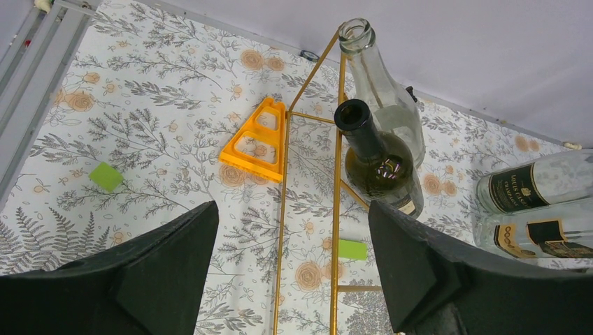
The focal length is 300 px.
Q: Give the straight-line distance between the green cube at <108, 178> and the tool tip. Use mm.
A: 310 millimeters
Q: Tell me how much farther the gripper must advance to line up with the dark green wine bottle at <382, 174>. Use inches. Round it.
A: 4 inches
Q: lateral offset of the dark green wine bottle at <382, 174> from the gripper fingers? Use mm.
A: 88 millimeters right
